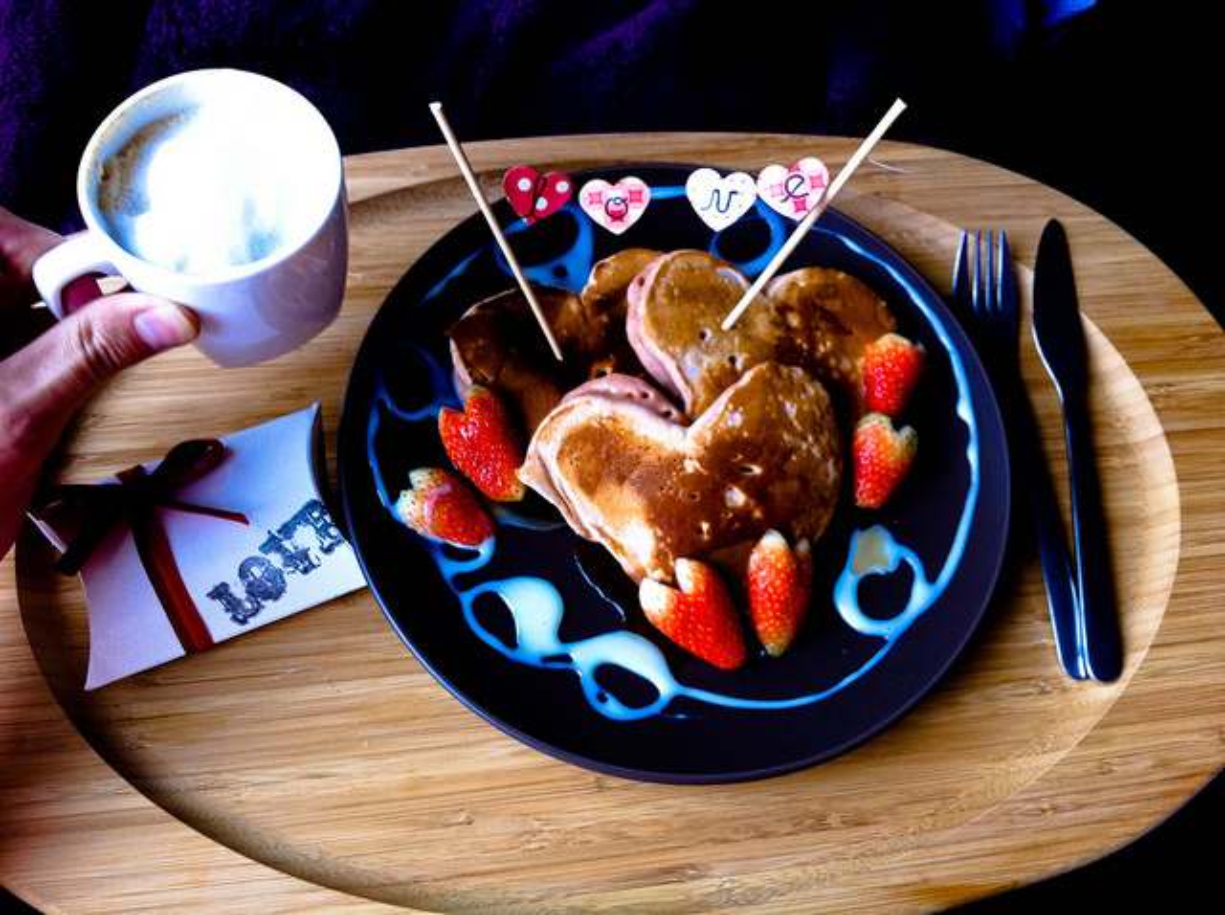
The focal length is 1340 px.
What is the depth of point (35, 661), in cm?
50.2
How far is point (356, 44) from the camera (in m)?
0.664
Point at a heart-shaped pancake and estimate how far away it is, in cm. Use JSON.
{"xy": [691, 469], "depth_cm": 50.3}
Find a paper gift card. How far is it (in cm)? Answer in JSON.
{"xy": [200, 546], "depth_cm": 52.1}
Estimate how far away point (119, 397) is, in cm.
55.1
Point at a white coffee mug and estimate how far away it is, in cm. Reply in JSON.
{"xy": [215, 211], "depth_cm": 45.4}
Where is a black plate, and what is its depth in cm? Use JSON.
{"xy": [586, 579], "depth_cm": 51.5}
